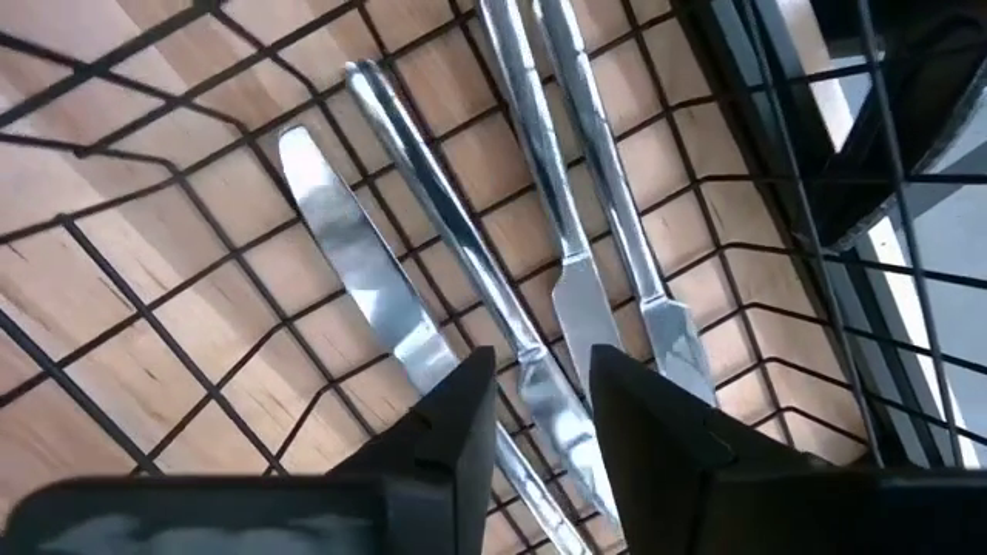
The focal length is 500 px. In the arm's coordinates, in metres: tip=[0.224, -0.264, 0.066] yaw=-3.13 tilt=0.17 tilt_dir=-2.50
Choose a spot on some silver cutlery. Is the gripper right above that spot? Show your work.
Silver cutlery: at (448, 232)
Where the gripper would land: (505, 280)
Offset right in the image ≈ -0.020 m
Offset up in the image ≈ 0.018 m
Image right, in the arm's axes = (cos(yaw), sin(yaw)) = (cos(-3.13), sin(-3.13)) = (-1.000, -0.012)
Image up, in the arm's axes = (-sin(yaw), cos(yaw)) = (0.012, -1.000)
Move = offset right × image right + offset up × image up = -0.020 × (-1.000, -0.012) + 0.018 × (0.012, -1.000) = (0.020, -0.018) m
Goal = tip + move = (0.224, -0.264) + (0.020, -0.018) = (0.244, -0.282) m
Length of the move = √(0.020² + (-0.018)²) = 0.027 m
Lined up (within 0.02 m)? 0.027 ≥ 0.02, so no
